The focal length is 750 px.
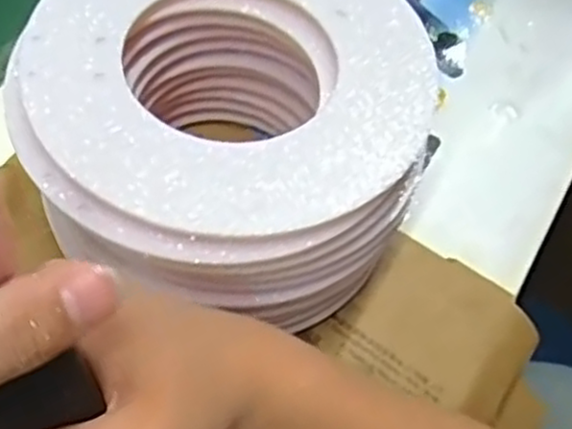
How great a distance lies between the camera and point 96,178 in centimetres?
31.6

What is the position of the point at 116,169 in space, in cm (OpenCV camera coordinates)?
(-7.2, -1.9, 31.9)

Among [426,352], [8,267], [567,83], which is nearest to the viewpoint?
[8,267]

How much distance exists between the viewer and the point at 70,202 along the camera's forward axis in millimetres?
317

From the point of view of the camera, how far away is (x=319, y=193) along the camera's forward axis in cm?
32.6

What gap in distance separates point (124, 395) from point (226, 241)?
0.088 meters

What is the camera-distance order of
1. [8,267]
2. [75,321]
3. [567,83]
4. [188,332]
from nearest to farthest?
[75,321]
[8,267]
[188,332]
[567,83]

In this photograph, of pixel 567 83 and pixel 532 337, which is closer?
pixel 532 337

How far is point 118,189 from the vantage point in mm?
314

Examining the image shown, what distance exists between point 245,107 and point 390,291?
136 millimetres

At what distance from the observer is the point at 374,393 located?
0.323 meters

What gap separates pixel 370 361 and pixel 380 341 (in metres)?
0.013

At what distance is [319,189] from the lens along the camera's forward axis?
1.075 ft

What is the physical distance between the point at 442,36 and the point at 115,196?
32.0 cm

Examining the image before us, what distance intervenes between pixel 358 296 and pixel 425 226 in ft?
0.233

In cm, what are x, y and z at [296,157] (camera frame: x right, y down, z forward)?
(0.4, -2.5, 33.9)

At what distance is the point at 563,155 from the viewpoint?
0.493 m

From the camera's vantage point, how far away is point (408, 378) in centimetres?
40.1

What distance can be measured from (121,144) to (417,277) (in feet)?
0.629

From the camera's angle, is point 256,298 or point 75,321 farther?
point 256,298

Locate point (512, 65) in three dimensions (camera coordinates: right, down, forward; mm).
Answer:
(152, -100, 540)

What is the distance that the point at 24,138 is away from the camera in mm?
329

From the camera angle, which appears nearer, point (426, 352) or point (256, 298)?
point (256, 298)
